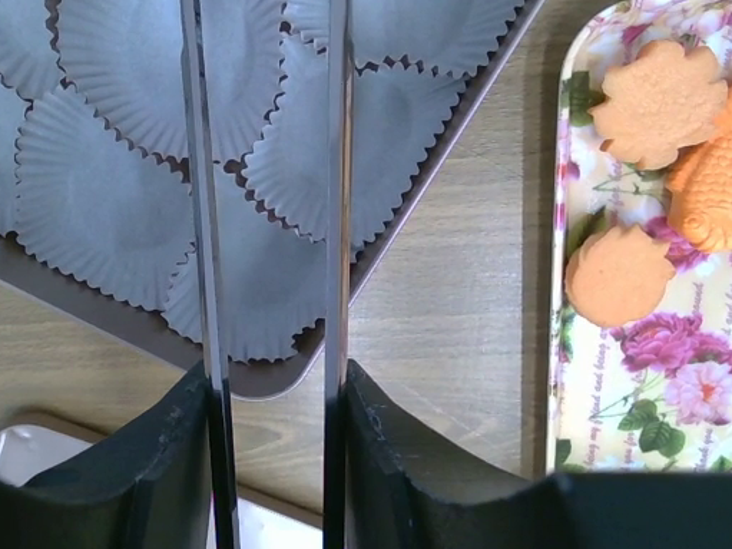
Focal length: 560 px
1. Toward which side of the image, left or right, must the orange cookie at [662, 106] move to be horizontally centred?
left
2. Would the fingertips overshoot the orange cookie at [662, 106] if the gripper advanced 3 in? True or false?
false
